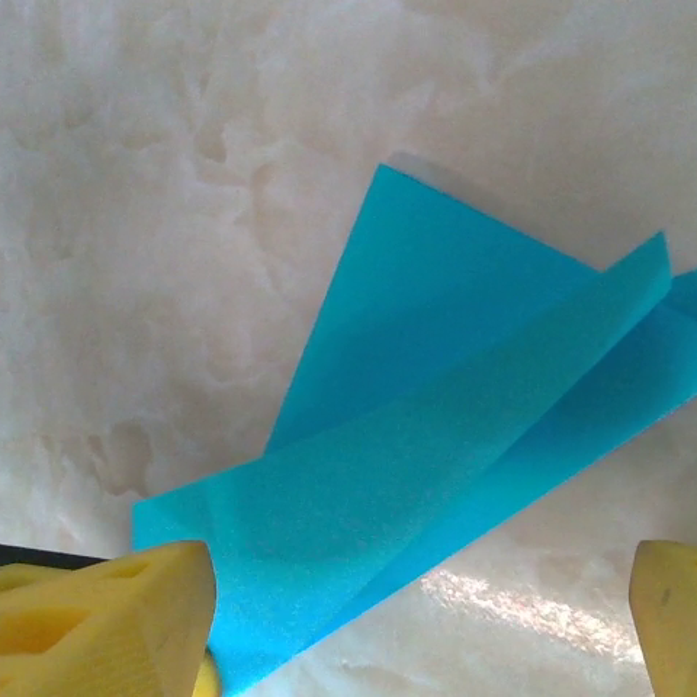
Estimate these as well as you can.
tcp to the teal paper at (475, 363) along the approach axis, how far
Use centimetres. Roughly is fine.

3 centimetres.

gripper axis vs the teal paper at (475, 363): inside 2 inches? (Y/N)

Y.

